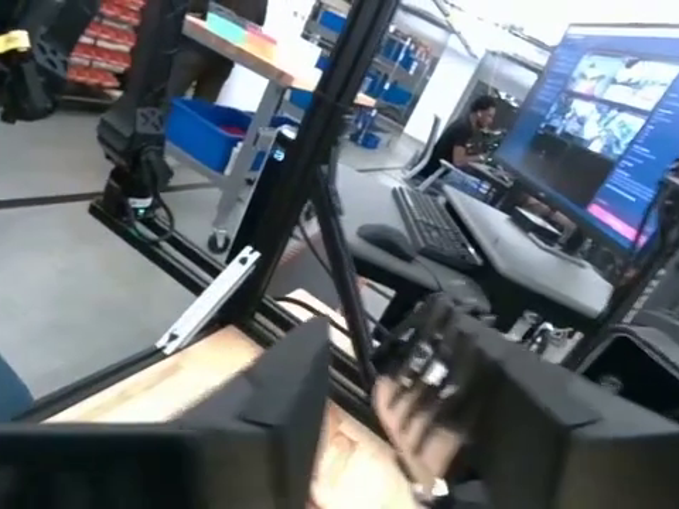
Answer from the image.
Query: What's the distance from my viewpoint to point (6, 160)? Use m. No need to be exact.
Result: 2.3
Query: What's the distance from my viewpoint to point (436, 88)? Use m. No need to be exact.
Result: 5.0
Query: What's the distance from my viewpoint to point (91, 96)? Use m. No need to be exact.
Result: 3.3
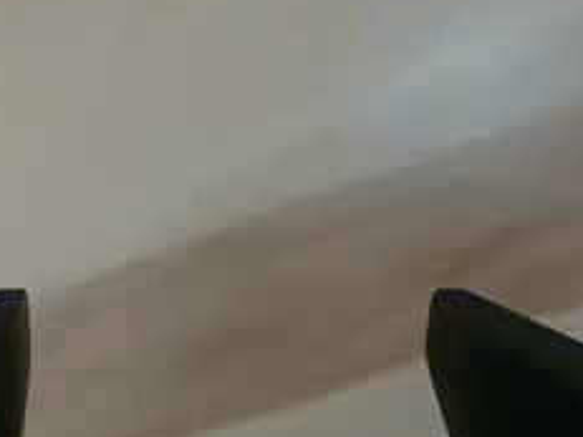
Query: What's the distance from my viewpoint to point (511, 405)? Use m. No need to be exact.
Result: 0.1
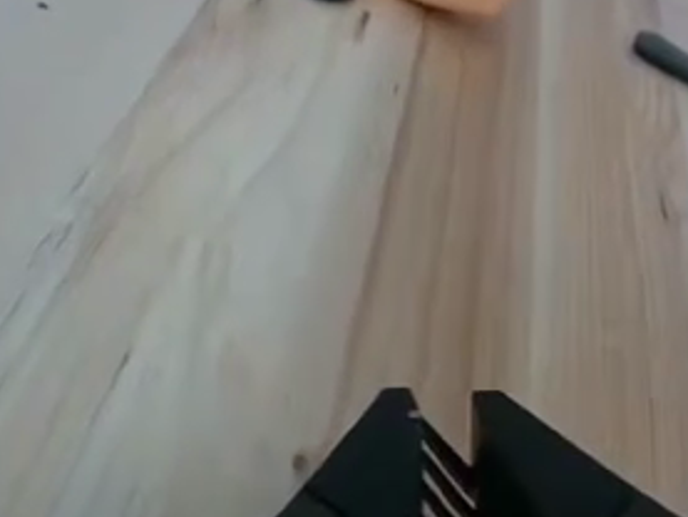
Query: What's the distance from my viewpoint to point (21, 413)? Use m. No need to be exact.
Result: 0.1
